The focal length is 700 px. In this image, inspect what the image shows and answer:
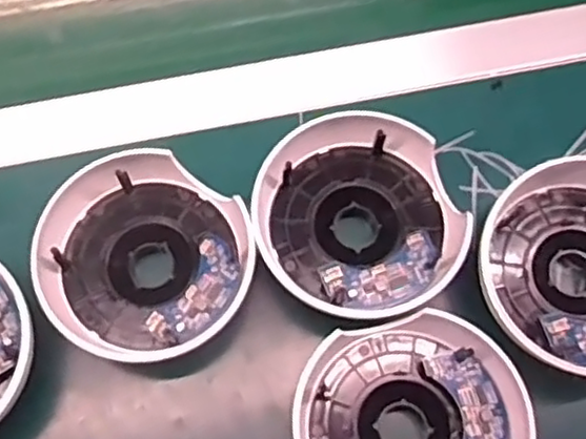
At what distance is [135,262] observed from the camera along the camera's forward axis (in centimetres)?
39.6

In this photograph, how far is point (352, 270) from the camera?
0.39 m

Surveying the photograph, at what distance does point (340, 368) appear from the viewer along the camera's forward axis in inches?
14.80

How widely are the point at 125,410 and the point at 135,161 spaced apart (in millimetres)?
140

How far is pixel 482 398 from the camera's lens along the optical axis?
1.199 ft

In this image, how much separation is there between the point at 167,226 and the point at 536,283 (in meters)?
0.21

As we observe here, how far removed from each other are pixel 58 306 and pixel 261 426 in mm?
129

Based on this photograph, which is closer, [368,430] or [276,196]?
[368,430]

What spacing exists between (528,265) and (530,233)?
0.02 metres

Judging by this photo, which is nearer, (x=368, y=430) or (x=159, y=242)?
(x=368, y=430)

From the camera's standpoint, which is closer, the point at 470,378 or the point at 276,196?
the point at 470,378

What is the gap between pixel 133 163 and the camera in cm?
39.7

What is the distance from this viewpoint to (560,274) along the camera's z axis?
0.42 m

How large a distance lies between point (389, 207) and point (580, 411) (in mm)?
156

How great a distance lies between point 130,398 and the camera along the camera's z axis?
1.249 feet

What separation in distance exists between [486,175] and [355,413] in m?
0.17

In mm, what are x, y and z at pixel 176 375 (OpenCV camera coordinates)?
(-66, 88, 389)

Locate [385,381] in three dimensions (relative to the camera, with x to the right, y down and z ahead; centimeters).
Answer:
(5.0, 8.8, 37.5)

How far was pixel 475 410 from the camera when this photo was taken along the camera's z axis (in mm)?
362

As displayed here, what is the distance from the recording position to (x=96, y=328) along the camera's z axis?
377 mm

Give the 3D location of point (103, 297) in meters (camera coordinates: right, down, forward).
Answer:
(-0.105, 0.044, 0.384)
